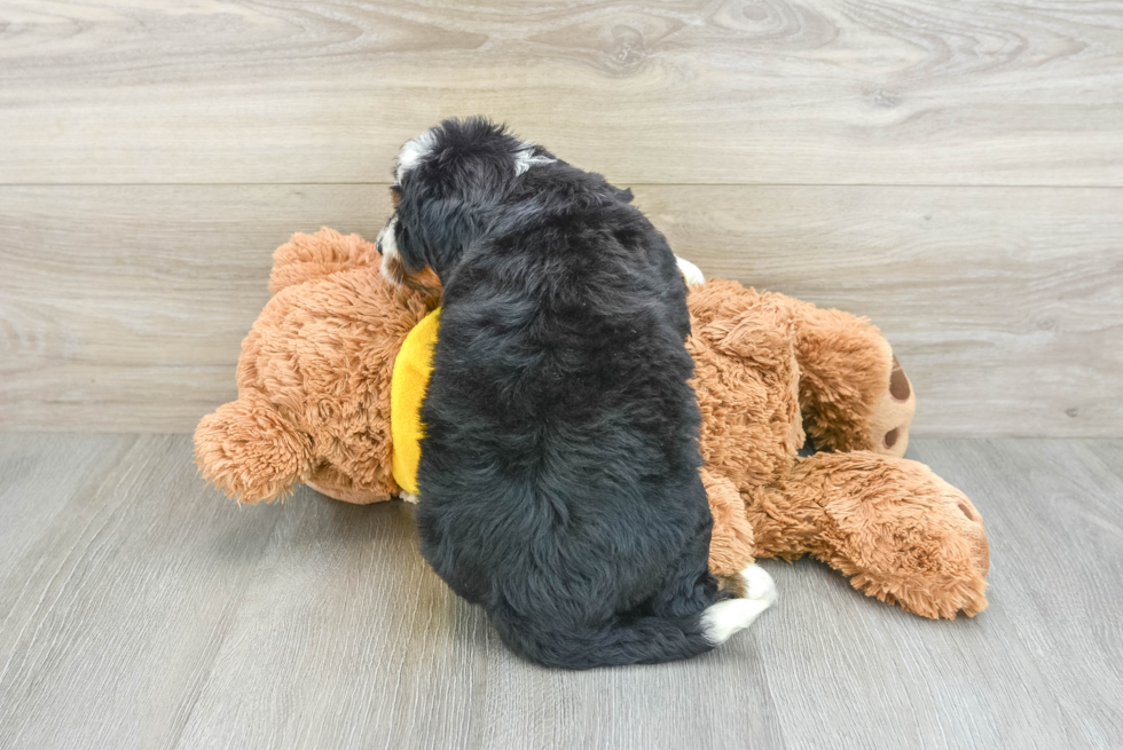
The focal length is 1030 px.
1. How broad is the black puppy? (Unit: millimetres) A rough figure will do. Number only.
156
2. Grasp planning: width of the brown teddy bear? (Unit: millimetres) A rough figure will do. Number only.
188
3. Measure longest side of the brown teddy bear. (Unit: millimetres) A rough figure will do. Number only.
500
4. Which is further off, the brown teddy bear or the black puppy?
brown teddy bear
5. Roughly how far is the brown teddy bear at 739,407 from the black puppy at 557,408 in the actual scene? (Unit: millimetres) A rough figure will do. Number only.
172
